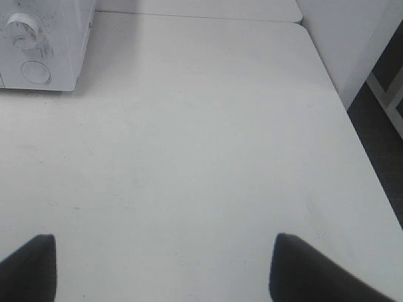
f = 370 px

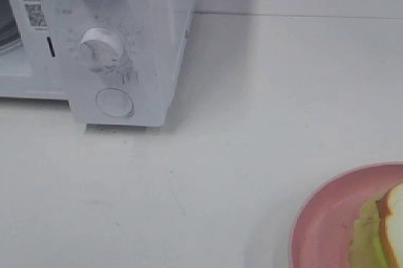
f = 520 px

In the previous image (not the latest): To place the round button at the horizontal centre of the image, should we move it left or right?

Right.

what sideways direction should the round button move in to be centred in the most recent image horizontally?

Right.

